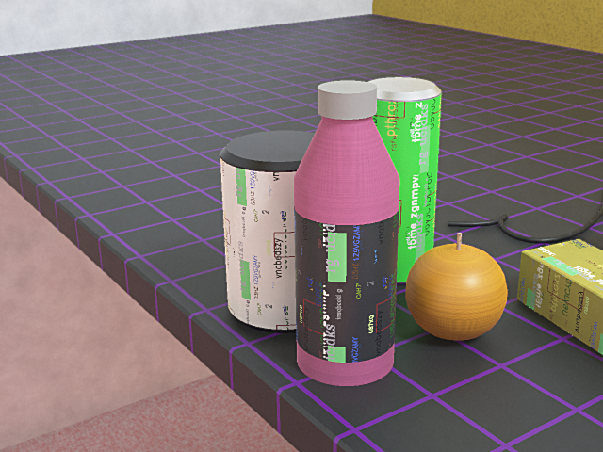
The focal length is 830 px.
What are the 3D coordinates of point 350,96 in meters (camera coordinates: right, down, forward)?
(0.024, -0.063, 0.405)

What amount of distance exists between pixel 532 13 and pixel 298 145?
42.63 inches

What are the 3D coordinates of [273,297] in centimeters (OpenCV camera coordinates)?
(-1.7, 4.2, 49.4)

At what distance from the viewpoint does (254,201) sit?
1.554ft

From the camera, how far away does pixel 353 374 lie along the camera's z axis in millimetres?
450

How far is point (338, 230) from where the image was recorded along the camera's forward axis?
0.418 m

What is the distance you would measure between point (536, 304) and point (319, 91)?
0.702ft

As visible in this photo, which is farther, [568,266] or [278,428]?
[568,266]

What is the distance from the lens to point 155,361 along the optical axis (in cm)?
176.6

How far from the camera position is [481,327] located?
0.475 m

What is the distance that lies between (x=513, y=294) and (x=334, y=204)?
19.5 cm

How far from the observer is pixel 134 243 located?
640 millimetres

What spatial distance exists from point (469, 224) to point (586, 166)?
0.210 meters

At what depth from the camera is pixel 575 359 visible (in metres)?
0.475

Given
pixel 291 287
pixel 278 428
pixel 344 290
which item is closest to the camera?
pixel 344 290

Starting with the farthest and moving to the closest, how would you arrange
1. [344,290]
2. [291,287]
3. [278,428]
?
[291,287] > [278,428] > [344,290]

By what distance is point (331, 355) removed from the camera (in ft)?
1.465

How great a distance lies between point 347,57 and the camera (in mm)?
1337

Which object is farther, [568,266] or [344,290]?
[568,266]

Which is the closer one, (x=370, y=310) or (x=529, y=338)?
(x=370, y=310)

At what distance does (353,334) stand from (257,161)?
4.40 inches

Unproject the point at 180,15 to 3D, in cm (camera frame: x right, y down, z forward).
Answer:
(-22.8, -39.6, 155.6)

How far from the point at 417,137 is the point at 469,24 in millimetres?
1128
